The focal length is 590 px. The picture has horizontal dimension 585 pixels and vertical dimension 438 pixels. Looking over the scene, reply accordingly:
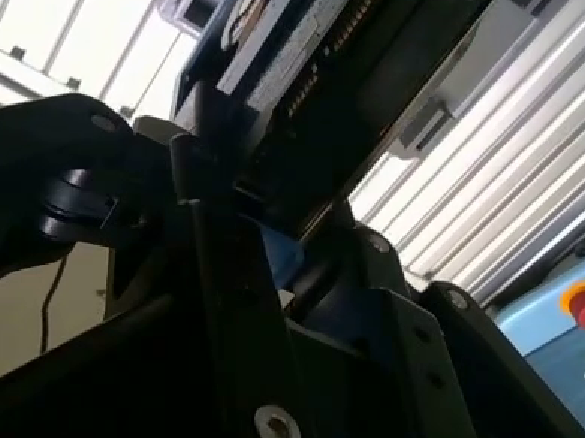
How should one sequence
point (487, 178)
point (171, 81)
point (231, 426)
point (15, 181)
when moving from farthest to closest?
point (487, 178) → point (171, 81) → point (15, 181) → point (231, 426)

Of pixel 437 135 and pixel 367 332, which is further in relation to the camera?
pixel 437 135

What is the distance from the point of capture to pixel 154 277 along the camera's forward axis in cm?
9.4

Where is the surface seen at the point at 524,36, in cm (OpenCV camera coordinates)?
(15.0, -11.9, 39.0)

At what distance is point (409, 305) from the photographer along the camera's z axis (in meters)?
0.102

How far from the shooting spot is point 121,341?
0.250 ft

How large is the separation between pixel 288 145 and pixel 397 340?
1.86 inches

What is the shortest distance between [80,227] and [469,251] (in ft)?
1.412

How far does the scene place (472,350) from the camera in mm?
110

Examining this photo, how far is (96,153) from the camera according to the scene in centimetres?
9.9

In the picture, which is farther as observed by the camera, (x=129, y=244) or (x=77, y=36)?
(x=77, y=36)

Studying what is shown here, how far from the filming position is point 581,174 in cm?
45.7

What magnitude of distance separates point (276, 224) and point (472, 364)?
4.6 centimetres

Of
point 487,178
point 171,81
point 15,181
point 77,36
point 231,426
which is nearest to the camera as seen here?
point 231,426

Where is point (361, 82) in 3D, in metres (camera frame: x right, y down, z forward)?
(0.013, -0.027, 0.117)

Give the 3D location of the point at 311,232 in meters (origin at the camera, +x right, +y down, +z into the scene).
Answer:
(0.004, 0.003, 0.130)

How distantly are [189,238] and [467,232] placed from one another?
0.420 m

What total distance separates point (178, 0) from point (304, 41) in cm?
25.2

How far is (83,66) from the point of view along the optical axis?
372 millimetres

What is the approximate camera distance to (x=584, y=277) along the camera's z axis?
464 millimetres

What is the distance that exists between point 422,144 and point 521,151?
9.1 cm

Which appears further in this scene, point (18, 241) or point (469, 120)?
point (469, 120)

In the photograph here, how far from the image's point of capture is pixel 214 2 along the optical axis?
349 millimetres
